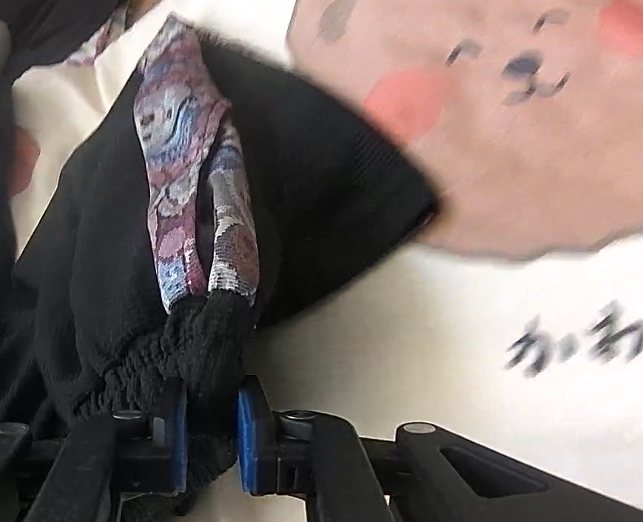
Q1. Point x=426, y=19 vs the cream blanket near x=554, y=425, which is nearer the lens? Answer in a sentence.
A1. The cream blanket near x=554, y=425 is closer.

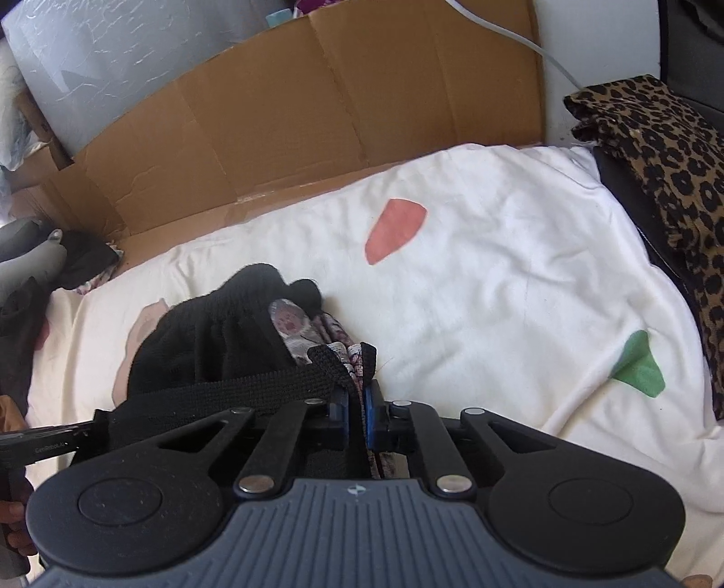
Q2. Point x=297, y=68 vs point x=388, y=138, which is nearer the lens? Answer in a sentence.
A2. Point x=297, y=68 is closer.

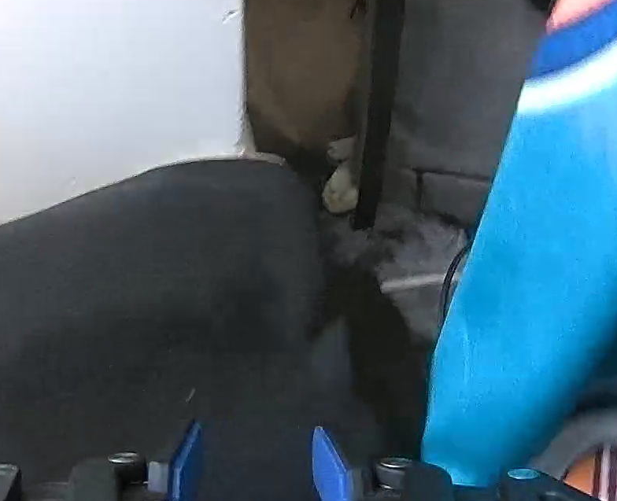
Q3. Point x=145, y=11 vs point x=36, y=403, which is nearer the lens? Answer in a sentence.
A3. Point x=36, y=403 is closer.

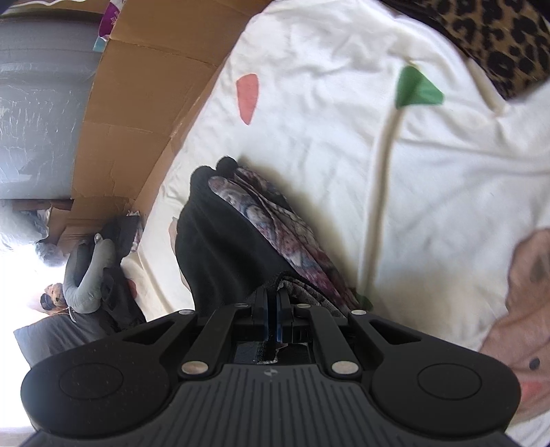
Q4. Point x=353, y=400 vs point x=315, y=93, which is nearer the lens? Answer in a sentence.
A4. Point x=353, y=400 is closer.

